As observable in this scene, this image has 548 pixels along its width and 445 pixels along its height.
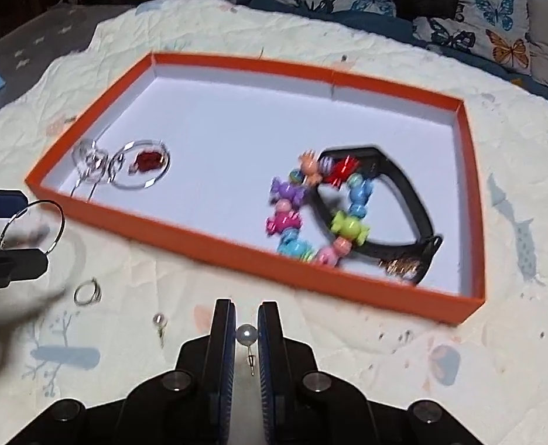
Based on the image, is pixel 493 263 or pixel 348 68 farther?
pixel 348 68

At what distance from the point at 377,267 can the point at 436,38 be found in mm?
1351

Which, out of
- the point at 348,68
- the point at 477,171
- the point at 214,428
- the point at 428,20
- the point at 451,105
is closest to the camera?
the point at 214,428

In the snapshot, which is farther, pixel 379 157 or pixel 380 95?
pixel 380 95

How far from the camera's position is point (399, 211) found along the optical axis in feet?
0.74

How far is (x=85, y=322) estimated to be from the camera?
0.582 feet

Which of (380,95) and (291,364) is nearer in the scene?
(291,364)

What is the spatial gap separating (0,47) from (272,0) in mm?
1172

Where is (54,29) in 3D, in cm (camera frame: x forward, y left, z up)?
(49.3, 39.1, 35.2)

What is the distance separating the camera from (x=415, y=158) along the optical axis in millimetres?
257

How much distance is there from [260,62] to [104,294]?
0.23 metres

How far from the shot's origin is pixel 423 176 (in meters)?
0.25

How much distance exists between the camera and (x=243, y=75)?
0.31 m

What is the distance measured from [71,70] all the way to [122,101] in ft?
0.40

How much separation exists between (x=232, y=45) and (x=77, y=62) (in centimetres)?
18.8

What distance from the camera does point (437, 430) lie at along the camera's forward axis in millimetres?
60

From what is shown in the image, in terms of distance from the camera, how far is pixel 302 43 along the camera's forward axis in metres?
0.38

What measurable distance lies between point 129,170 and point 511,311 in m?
0.28

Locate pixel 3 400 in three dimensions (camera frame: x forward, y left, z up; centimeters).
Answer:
(14.0, 14.7, -10.1)

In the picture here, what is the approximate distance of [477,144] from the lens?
27.6 cm

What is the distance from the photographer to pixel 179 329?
179mm

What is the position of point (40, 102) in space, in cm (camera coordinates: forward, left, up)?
(31.4, 25.0, 13.0)

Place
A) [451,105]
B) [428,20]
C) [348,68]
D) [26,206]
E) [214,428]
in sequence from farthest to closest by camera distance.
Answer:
1. [428,20]
2. [348,68]
3. [451,105]
4. [26,206]
5. [214,428]
